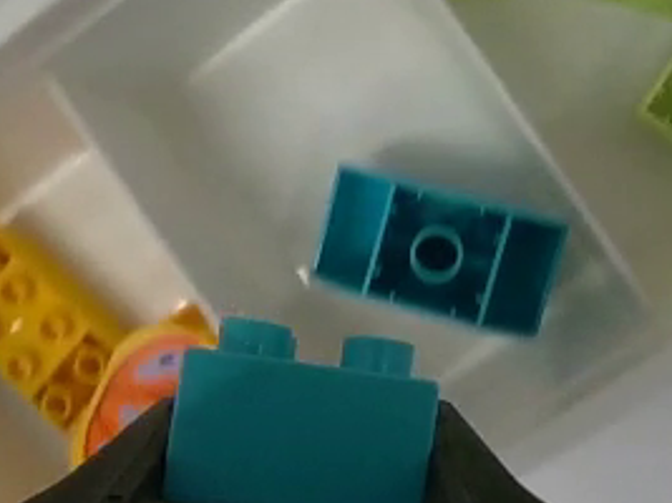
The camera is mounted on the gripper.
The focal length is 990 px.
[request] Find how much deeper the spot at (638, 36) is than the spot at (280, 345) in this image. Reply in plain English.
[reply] Along the optical axis, the spot at (638, 36) is offset behind the spot at (280, 345) by 13.5 cm.
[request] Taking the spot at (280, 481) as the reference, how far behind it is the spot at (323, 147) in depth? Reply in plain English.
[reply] Taking the spot at (280, 481) as the reference, the spot at (323, 147) is farther away by 16.4 cm.
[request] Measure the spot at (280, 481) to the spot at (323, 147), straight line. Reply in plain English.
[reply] Between the spot at (280, 481) and the spot at (323, 147), the distance is 17.4 cm.
